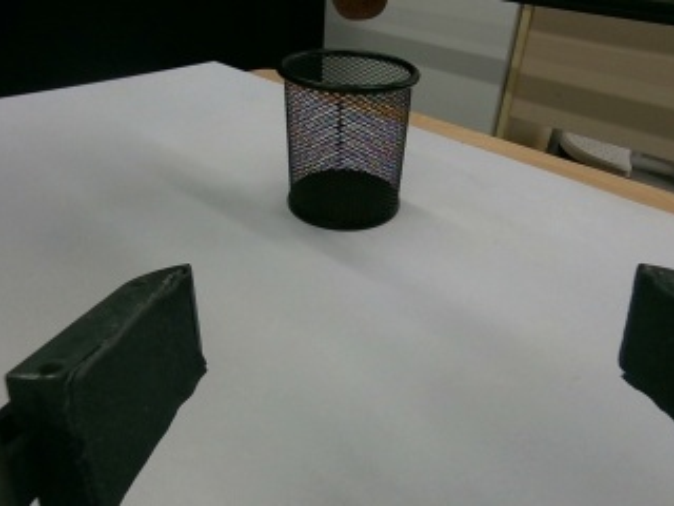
### What's the distance to the surface at (274, 165) from the camera position? Answer in cm.
39.4

### How far away does the surface at (672, 36) sit from the point where this was shot? Answer in cm.
106.6

### distance camera the surface at (529, 178)
Answer in cm.
39.1

### What distance separates the surface at (502, 441) from the camera? Answer in cm.
18.4

### What's the range from the camera to the surface at (316, 391)? Answer in cm.
20.4

### The surface at (28, 188): less than 20 centimeters from camera? Reply YES or NO.
NO

